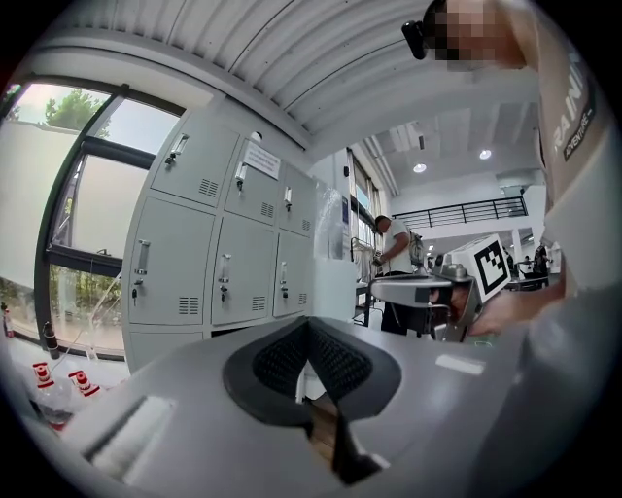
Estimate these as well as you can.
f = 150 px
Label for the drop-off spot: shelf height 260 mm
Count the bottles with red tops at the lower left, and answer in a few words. Two bottles
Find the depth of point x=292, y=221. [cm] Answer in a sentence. Its depth is about 84 centimetres.
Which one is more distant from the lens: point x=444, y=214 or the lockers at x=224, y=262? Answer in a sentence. Point x=444, y=214 is the more distant one.
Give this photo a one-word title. Workshop
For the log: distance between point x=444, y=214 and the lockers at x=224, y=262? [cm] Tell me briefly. Roughly 838 centimetres in a straight line.
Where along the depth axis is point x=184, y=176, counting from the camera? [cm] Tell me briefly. About 42 centimetres.
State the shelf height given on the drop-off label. 260 mm
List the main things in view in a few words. Lockers, windows, people, bottles, black gripper
